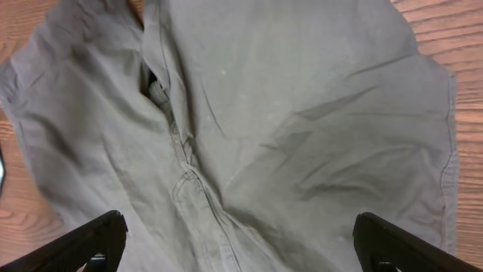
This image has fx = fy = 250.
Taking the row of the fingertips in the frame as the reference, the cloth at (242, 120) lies above it.
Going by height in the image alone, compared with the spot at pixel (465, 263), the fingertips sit higher.
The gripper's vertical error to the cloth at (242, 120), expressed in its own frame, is 0.03 m down.
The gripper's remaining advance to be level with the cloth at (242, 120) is 0.19 m.
